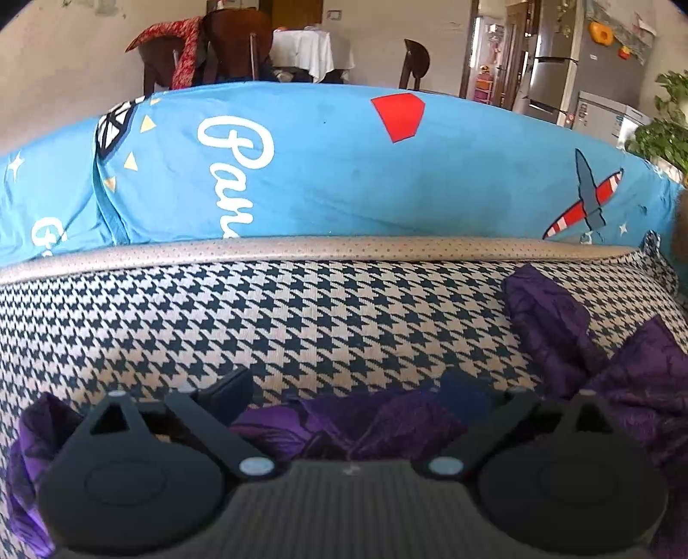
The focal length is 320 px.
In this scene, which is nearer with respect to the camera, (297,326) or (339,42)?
(297,326)

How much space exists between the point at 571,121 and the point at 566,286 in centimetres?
180.5

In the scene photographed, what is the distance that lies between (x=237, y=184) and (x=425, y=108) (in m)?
0.219

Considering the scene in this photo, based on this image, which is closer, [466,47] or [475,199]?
[475,199]

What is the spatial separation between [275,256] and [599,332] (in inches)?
14.04

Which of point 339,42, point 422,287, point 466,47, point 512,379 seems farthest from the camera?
point 466,47

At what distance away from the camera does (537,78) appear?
1606 millimetres

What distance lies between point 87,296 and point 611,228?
72.3cm

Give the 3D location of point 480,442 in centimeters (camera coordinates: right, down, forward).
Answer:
(3.1, 3.5, 6.6)

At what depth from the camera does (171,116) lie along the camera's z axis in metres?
0.263

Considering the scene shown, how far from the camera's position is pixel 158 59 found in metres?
1.001

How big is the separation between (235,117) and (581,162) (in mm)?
448

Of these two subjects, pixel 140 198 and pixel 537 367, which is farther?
pixel 140 198

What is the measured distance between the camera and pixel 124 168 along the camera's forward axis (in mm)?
271

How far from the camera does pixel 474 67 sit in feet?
9.832

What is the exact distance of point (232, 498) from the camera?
4.8 cm

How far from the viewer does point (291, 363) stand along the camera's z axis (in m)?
0.231

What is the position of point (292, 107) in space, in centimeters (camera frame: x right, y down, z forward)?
(-6.0, -19.3, 28.3)

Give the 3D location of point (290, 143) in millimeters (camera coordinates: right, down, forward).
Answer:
(-62, -156, 296)

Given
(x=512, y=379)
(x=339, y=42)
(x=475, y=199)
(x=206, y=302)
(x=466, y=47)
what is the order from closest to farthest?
(x=512, y=379) < (x=206, y=302) < (x=475, y=199) < (x=339, y=42) < (x=466, y=47)

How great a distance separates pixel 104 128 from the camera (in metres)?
0.249

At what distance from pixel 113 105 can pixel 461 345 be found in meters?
1.796

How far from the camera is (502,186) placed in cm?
34.2
